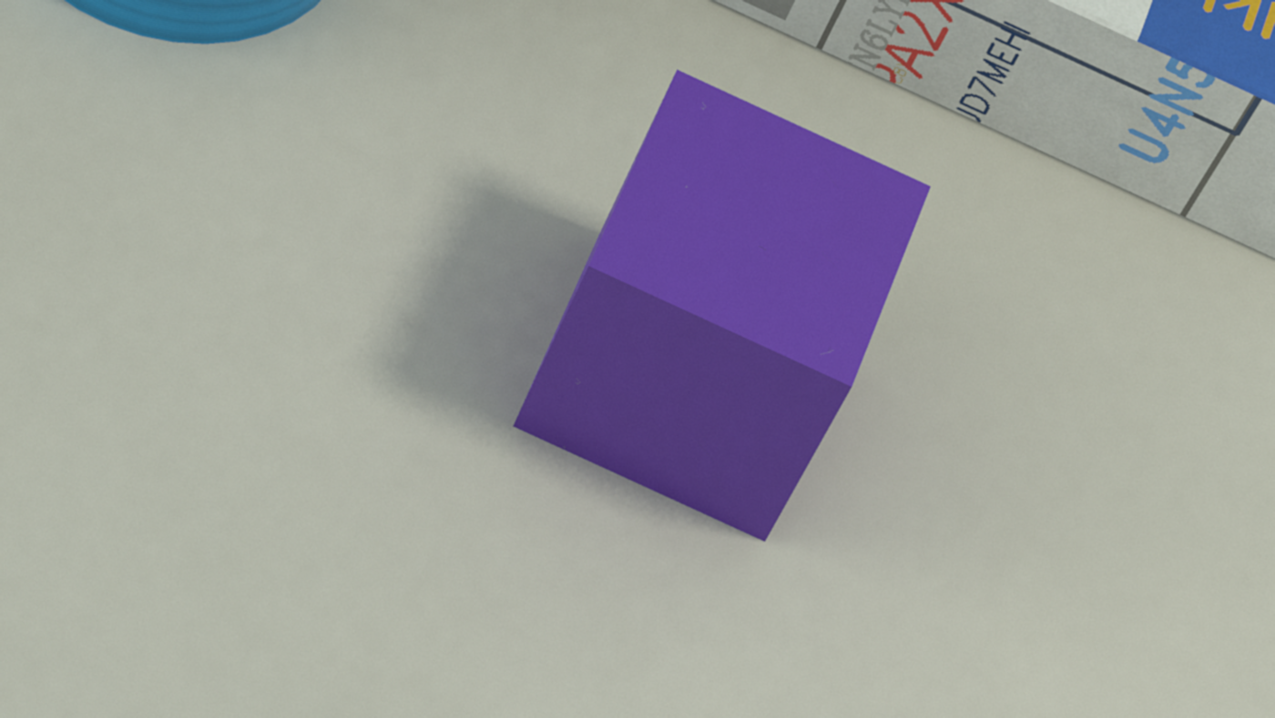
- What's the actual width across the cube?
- 4.8 cm.
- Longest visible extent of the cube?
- 6.8 cm.
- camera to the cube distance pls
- 83.8 cm.
